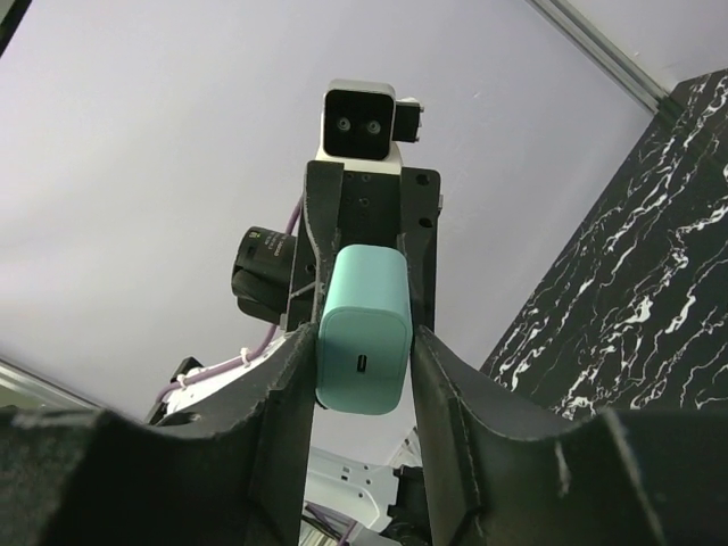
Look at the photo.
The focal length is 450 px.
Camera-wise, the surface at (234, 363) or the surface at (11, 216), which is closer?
surface at (234, 363)

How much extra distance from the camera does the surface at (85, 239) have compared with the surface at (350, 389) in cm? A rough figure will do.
59

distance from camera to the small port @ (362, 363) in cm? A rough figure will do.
14

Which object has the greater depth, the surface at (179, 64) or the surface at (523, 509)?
surface at (179, 64)

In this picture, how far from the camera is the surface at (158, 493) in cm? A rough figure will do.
5

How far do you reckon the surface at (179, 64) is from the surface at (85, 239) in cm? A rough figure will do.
32

